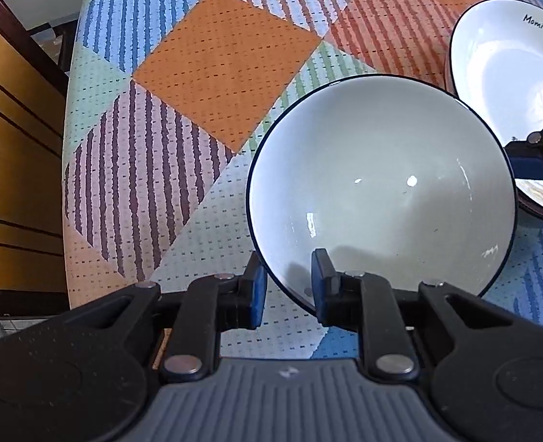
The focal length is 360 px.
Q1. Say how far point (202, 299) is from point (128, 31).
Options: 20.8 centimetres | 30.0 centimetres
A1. 30.0 centimetres

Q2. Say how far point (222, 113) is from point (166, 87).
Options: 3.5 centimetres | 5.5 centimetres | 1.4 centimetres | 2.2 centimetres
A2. 5.5 centimetres

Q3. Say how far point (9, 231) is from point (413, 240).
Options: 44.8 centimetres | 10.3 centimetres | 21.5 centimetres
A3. 44.8 centimetres

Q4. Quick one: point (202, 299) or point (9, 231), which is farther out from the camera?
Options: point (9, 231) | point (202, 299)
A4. point (9, 231)

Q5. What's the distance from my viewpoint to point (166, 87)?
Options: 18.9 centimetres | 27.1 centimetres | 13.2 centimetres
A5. 27.1 centimetres

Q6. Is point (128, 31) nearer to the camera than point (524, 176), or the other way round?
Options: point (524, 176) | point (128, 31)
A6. point (524, 176)

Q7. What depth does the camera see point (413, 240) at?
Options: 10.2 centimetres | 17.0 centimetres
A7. 17.0 centimetres

